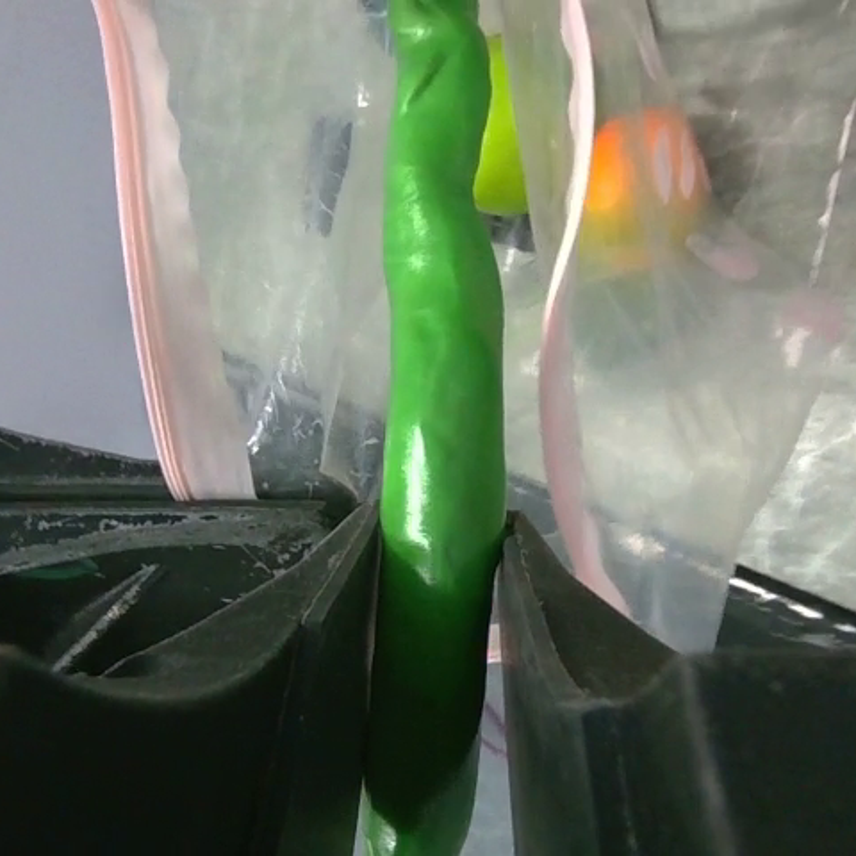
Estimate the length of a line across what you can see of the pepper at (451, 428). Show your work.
Physical size: about 1.9 cm
Opposite edges: (385, 426), (501, 430)
Size in pixels = sqrt((501 - 385)^2 + (430 - 426)^2) = 116 px
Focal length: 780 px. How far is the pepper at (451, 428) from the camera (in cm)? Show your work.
Depth = focal length * physical size / size in pixels = 780 * 1.9 / 116 = 12.8 cm
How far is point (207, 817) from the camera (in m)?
0.057
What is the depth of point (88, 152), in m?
0.628
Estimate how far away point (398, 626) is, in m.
0.119
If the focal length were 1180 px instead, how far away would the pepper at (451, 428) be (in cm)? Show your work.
Depth = focal length * physical size / size in pixels = 1180 * 1.9 / 116 = 19.3 cm
